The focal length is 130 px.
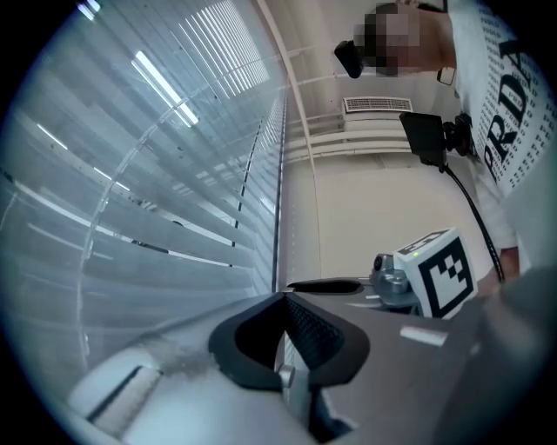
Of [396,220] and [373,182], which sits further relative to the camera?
[373,182]

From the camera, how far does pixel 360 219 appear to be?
1.533m

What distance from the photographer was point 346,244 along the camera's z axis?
147.6 cm

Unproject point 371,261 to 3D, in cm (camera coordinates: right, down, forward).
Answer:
(106.8, 44.9, 132.8)

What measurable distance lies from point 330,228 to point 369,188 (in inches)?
34.11

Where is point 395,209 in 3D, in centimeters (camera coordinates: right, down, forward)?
(155.5, -18.9, 142.9)

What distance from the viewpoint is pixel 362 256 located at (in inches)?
54.16

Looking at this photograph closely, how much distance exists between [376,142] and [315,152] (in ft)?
3.170

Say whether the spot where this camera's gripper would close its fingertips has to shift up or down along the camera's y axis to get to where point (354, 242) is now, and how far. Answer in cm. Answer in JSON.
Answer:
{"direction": "down", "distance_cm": 18.9}

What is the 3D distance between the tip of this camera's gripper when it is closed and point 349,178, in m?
2.114

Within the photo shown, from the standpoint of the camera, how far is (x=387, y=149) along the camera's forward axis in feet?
5.075

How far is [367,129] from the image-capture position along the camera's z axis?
139.0 cm

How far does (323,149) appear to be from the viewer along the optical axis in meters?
1.588

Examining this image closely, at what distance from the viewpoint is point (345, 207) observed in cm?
165.1

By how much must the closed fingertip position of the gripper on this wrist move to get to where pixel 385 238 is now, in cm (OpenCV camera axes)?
(129.5, 13.9, 124.5)

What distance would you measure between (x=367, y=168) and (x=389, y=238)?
45.44 inches

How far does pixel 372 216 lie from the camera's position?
1500 millimetres

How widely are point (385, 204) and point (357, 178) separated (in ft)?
1.844

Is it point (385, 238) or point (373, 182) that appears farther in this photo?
point (373, 182)

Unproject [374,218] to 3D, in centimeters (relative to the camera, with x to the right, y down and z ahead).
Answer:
(122.2, -5.7, 148.3)

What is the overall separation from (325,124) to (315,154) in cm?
56.4

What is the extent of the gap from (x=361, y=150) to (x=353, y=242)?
1.344 m

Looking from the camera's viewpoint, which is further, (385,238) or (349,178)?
(349,178)

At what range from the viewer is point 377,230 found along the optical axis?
4.659ft
